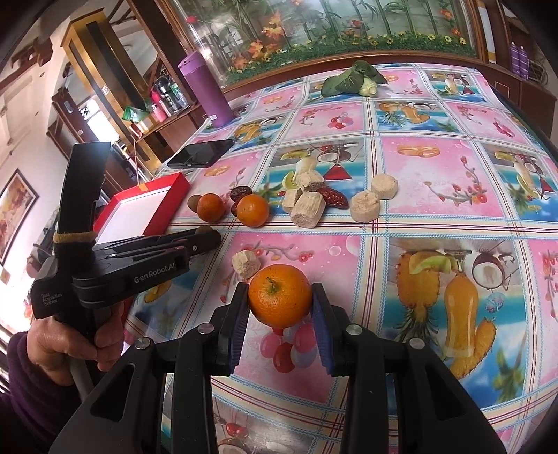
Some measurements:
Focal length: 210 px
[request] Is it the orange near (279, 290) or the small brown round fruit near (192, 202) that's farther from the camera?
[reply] The small brown round fruit.
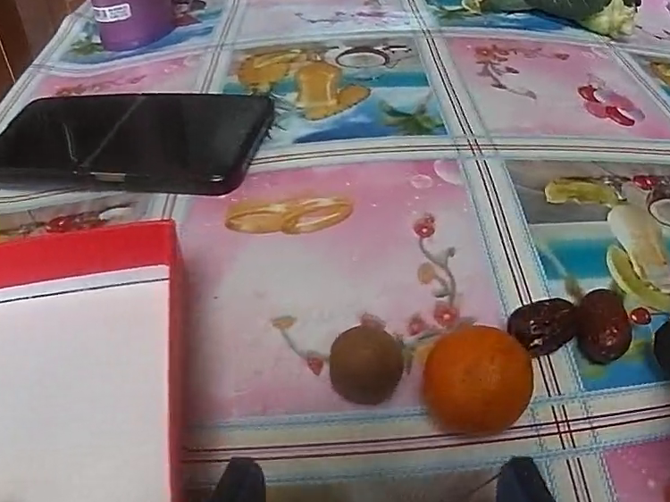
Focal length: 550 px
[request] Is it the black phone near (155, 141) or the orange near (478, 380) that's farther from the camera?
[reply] The black phone.
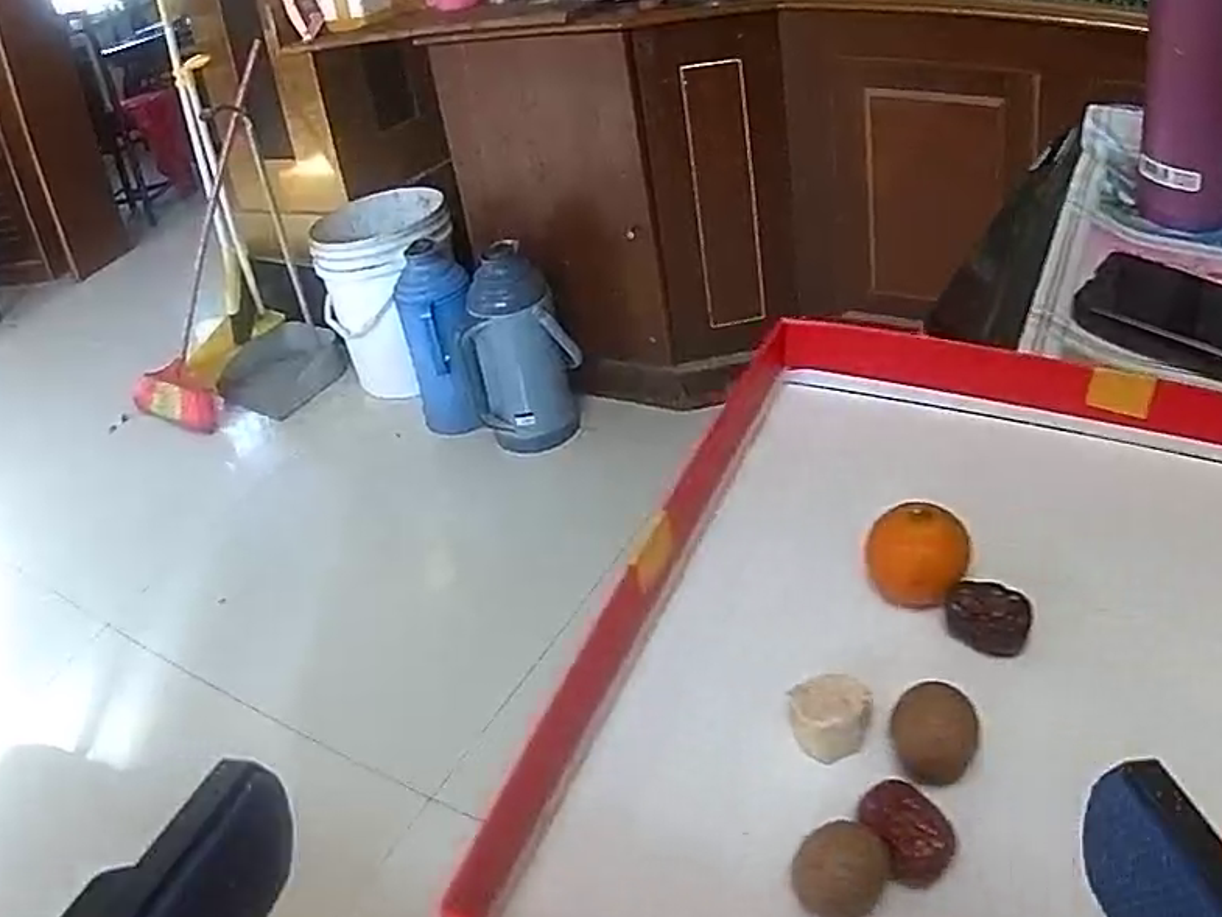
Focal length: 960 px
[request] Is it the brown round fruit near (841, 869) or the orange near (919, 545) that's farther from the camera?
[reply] The orange.
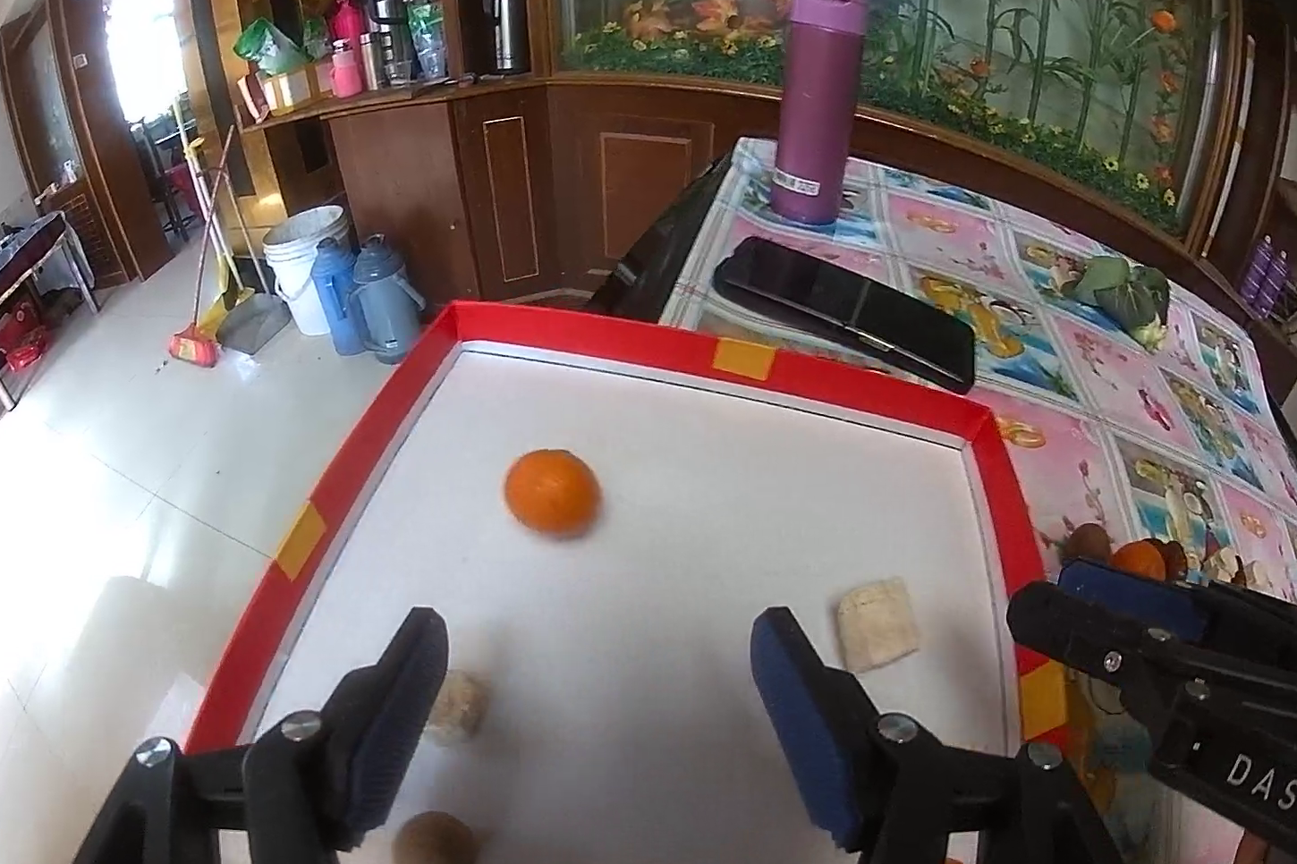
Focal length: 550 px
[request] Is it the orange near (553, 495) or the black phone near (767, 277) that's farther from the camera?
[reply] The black phone.
